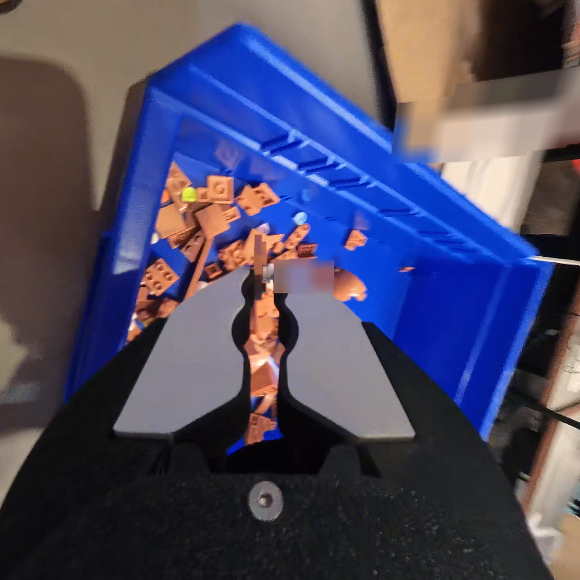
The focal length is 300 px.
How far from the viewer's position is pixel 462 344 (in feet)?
0.922

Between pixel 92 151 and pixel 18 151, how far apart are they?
3.1 centimetres

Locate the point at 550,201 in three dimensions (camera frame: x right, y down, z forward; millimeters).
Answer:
(1969, -678, 2500)

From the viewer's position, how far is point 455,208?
0.564ft

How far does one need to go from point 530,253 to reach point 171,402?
25.6 cm

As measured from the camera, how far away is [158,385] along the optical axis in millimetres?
71

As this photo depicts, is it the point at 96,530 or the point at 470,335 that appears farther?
the point at 470,335

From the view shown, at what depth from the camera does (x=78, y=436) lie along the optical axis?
0.059m

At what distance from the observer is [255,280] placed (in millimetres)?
124

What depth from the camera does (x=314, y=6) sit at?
0.199 m

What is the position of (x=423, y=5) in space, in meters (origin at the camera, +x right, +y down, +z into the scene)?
(0.102, -0.222, 0.246)

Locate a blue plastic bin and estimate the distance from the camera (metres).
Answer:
[432, 320], 0.302 metres

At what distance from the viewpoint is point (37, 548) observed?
0.143 ft

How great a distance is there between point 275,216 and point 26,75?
0.147 meters

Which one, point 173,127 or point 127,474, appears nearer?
point 127,474

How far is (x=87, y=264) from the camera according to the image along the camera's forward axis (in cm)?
15.7

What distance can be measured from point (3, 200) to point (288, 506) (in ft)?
0.577

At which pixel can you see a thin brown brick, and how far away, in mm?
(259,255), 129 mm

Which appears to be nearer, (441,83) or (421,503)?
(421,503)
